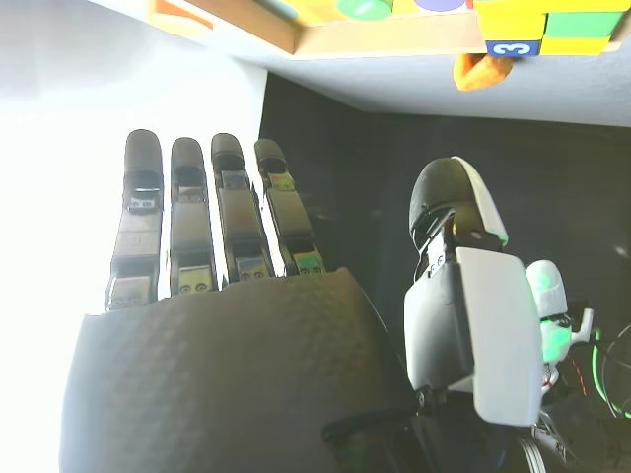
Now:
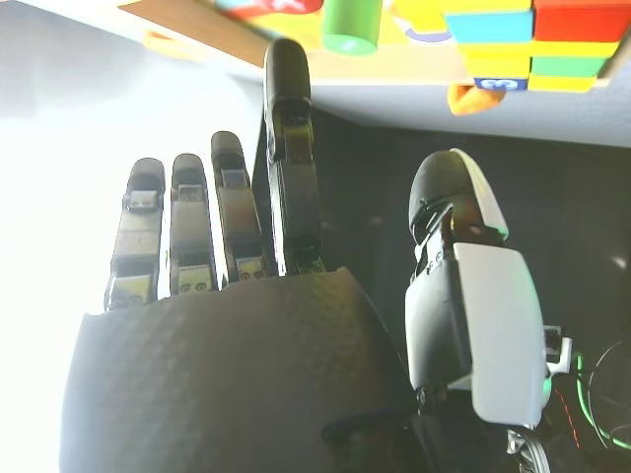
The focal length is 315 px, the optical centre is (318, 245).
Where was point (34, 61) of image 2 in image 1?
[34, 41]
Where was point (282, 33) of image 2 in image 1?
[291, 4]
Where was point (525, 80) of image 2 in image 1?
[539, 43]
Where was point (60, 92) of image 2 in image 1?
[61, 73]
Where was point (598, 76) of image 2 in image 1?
[611, 38]
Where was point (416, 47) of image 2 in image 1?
[425, 17]
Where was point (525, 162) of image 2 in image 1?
[527, 144]
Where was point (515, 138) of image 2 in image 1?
[516, 120]
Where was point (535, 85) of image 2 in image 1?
[548, 49]
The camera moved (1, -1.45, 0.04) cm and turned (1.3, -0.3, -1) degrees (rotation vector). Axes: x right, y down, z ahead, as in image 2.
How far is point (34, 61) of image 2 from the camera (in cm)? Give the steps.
Match in image 1: (34, 41)
Lens distortion: too large to triangulate
Depth by eye: about 29.2 cm
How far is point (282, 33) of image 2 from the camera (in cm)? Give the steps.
Match in image 1: (291, 4)
Lens distortion: too large to triangulate
Depth by eye: about 22.6 cm
